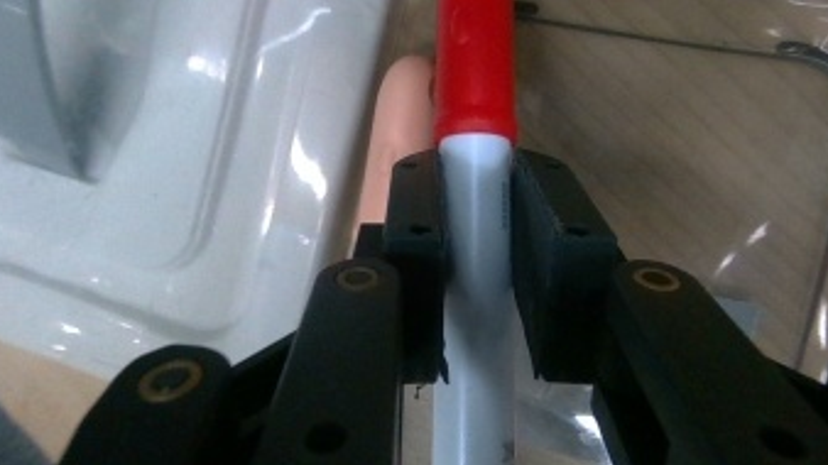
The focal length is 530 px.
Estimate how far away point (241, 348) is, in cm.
15.5
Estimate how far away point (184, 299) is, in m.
0.155
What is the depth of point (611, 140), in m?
0.135
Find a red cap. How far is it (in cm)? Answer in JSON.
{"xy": [476, 3], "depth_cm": 10.2}
